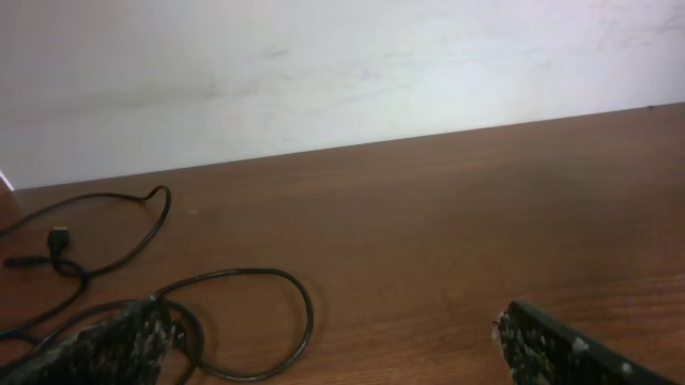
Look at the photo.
When the point at <104, 257> and the point at <135, 135> are compared by camera distance, the farther is the point at <135, 135>.
Taking depth into account, the white wall @ <320, 74> and the point at <19, 93> are 482 mm apart.
Of the point at <604, 362> and the point at <19, 93>, the lower depth value goes to the point at <604, 362>.
Of the two, the point at <465, 304> and the white wall @ <320, 74>, the one nearest the camera is the point at <465, 304>.
As far as I can tell, the point at <71, 214> is 517 mm from the camera.
Along the camera's viewing axis, the point at <626, 367> is 62 mm out.
Straight-line distance, the point at <135, 135> to the point at <104, 257>: 264 mm.
